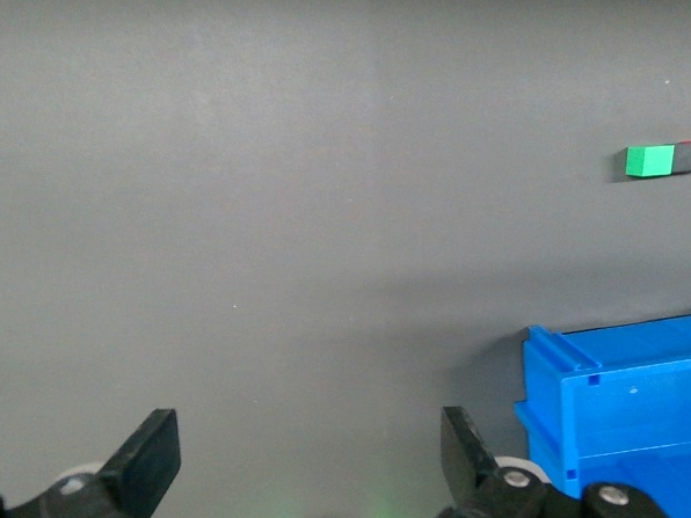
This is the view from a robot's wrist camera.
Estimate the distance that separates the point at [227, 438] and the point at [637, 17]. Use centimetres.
76.7
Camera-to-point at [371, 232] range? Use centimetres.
59.1
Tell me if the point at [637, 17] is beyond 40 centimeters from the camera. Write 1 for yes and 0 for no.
1
